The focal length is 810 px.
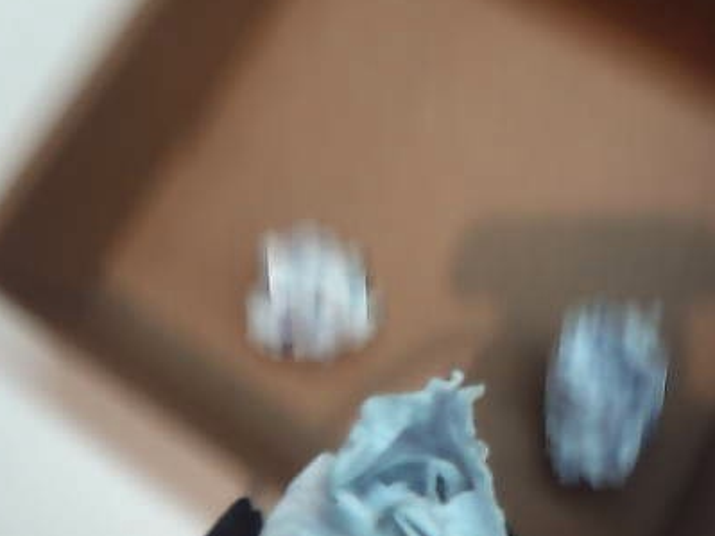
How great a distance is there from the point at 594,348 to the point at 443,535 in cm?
14.8

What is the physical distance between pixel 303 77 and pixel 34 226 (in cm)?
9.9

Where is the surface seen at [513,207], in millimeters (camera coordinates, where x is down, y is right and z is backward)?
(-20, 52, -266)

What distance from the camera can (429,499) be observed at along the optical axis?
94 millimetres

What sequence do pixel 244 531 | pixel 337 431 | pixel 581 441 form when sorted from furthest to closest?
pixel 337 431 > pixel 581 441 > pixel 244 531

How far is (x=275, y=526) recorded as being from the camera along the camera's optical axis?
9.5 centimetres

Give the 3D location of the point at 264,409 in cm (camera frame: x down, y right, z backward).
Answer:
(4.5, -2.9, -26.7)

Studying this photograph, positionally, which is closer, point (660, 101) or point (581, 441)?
point (581, 441)

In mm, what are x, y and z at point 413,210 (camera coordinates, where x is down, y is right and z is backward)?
(-19, 18, -272)

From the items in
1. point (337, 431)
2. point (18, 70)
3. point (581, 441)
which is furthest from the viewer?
point (18, 70)

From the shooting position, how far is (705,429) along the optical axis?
244mm

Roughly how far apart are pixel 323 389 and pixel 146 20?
0.126 metres

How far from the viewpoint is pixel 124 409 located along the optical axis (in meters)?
0.275

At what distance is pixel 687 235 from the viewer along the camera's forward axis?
25.5 cm

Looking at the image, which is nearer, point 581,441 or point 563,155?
point 581,441

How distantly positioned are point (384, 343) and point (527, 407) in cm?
5.0

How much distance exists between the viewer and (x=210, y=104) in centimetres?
29.0

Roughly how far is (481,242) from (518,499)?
8.1 cm

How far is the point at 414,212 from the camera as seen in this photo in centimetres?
27.1

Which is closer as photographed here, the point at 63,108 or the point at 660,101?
the point at 63,108

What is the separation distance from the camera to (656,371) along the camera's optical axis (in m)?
0.231

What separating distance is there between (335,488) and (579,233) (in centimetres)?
18.6

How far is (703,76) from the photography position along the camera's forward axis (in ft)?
0.863
